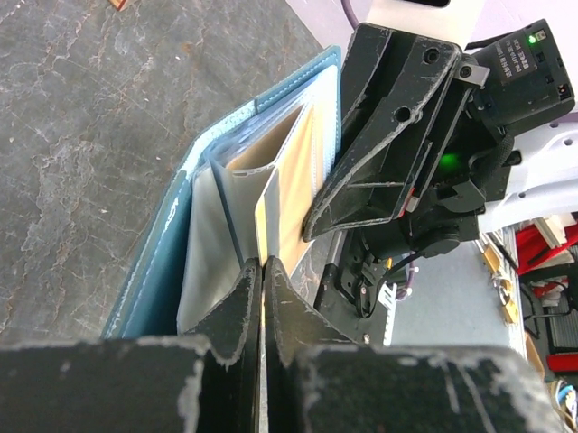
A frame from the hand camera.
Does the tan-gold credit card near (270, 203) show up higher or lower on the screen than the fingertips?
higher
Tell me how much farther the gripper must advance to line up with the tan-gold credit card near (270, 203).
0.8 cm
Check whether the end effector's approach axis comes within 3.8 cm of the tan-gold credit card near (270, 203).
yep
